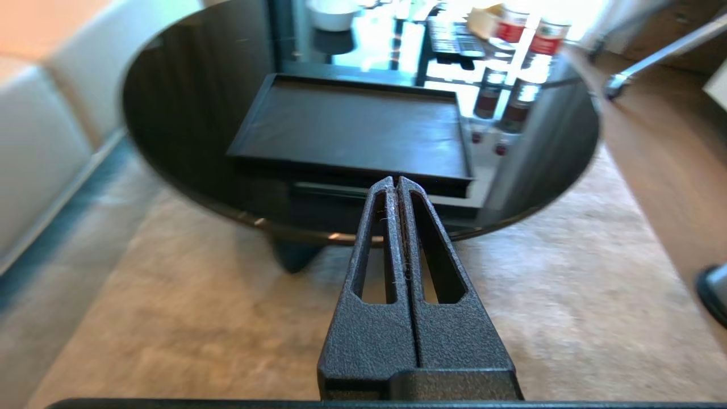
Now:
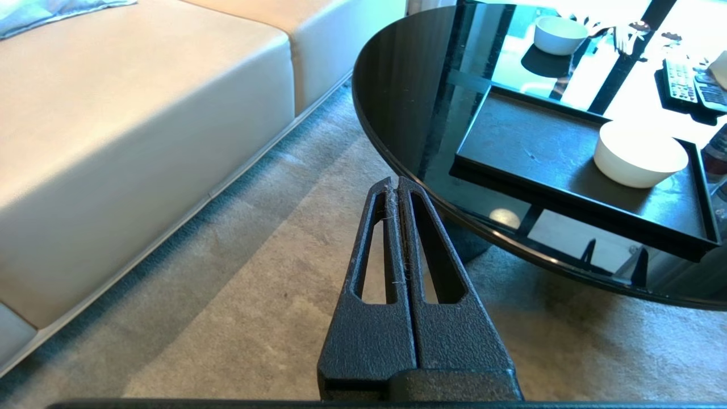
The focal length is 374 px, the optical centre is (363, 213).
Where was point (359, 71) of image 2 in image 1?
[124, 90]
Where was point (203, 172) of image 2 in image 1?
out of view
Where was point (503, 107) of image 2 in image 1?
[285, 95]
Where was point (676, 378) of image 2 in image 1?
[512, 290]
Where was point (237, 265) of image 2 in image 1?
[60, 342]
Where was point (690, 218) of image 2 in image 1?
[456, 161]
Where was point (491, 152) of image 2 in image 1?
[274, 145]
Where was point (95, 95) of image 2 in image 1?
out of view
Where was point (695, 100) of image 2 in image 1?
[457, 51]
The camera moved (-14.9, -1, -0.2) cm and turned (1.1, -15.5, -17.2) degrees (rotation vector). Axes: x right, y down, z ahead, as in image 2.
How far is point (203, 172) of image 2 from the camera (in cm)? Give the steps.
Match in image 1: out of view, so can't triangulate
Depth by eye ≈ 86.2 cm
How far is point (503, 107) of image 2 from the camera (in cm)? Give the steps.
Match in image 1: (285, 95)
Lens distortion: small
Corrected for the turn = (285, 95) rotated by (-1.1, 15.5, 17.2) degrees = (423, 101)
Disparity in x = 423 - 503 = -80 px
Pixels from centre = 423 - 363 = 60 px
Depth = (focal length · move right - pixels from centre · move ahead) / disparity = (374 · (-14.9) - 60 · (-0.2)) / (-80) = (-5572.6 - (-12)) / (-80) = -5560.6 / (-80) = 69.5 cm
